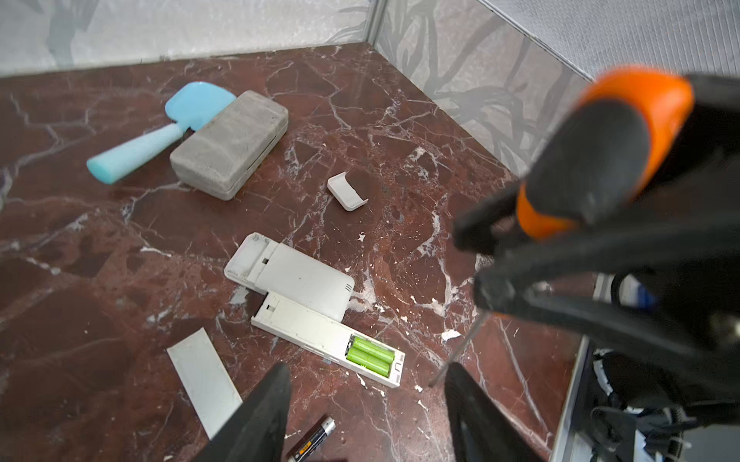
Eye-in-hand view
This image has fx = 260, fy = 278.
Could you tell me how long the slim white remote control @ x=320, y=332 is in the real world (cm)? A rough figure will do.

Approximately 15 cm

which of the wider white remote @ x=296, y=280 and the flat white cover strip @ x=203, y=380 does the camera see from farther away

The wider white remote

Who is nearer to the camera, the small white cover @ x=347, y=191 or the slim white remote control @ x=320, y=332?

The slim white remote control

